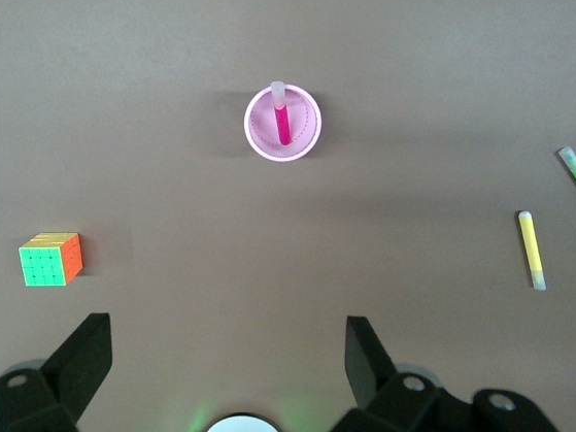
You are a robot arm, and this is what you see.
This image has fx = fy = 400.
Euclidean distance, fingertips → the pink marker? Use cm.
33.1cm
